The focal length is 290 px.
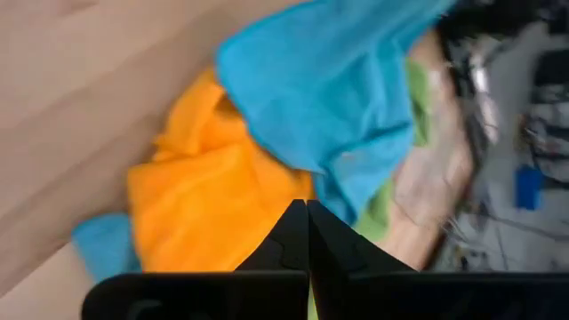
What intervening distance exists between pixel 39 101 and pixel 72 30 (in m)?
0.062

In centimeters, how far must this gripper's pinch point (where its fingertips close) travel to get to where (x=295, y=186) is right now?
22.5

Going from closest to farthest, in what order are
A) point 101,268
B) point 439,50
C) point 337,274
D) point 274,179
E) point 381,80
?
point 337,274 < point 101,268 < point 274,179 < point 381,80 < point 439,50

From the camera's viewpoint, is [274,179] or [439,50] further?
[439,50]

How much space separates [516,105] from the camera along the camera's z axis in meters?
3.614

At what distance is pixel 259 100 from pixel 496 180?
3882 mm

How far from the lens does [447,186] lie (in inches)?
26.61

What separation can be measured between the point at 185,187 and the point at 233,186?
4.2cm

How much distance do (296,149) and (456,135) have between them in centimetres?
54.1

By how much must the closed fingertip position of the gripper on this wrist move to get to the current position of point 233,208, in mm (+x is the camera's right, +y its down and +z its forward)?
(-54, 22, 145)

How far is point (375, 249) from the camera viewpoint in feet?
0.223

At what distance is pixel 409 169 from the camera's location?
1.836ft

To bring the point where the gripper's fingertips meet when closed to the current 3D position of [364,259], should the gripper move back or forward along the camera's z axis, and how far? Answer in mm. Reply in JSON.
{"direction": "back", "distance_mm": 46}

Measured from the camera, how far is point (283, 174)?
1.071ft

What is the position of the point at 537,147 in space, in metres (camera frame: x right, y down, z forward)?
(3.611, -0.215, 4.049)

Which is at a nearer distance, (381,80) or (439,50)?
(381,80)

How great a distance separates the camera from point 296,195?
1.088 feet

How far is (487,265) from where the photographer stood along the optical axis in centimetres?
328.4

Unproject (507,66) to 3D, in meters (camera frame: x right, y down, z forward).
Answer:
(2.640, -1.129, 3.358)

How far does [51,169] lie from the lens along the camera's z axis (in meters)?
0.224

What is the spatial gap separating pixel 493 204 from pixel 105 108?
4.006 metres

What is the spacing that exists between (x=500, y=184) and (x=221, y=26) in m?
4.079

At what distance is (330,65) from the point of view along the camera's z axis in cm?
31.7

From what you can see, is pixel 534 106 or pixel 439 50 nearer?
pixel 439 50

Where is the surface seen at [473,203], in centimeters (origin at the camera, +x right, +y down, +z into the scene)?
(48.6, 10.4, 73.0)

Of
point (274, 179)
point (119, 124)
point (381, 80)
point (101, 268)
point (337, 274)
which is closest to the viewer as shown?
point (337, 274)

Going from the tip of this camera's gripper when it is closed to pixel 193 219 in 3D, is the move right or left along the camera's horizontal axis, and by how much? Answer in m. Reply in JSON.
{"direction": "left", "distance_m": 0.084}
